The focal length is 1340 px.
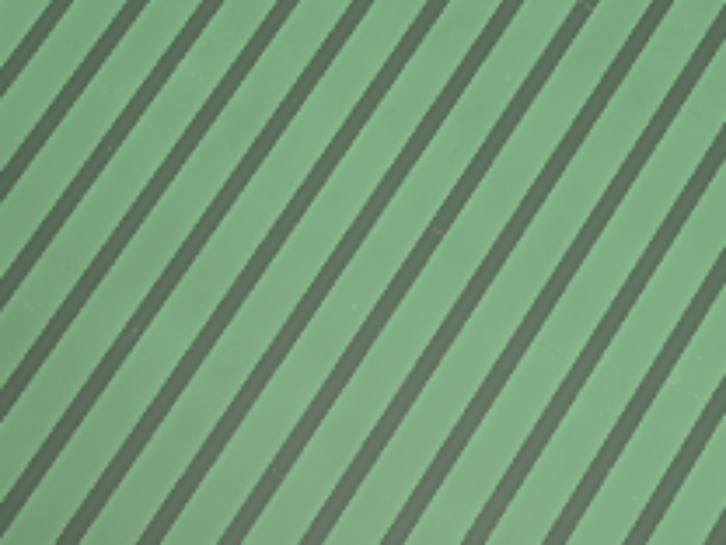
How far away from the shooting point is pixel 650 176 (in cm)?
97.5

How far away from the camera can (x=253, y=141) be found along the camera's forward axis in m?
0.94

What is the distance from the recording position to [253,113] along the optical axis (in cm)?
94.6

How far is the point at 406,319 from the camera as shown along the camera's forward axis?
925 mm

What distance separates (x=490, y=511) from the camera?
0.90 meters
